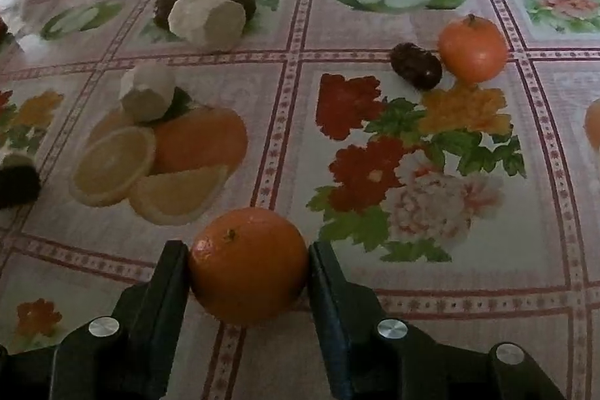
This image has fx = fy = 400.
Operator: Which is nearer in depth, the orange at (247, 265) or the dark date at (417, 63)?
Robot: The orange
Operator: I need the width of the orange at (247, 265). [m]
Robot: 0.032 m
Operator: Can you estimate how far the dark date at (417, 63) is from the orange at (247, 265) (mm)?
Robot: 119 mm
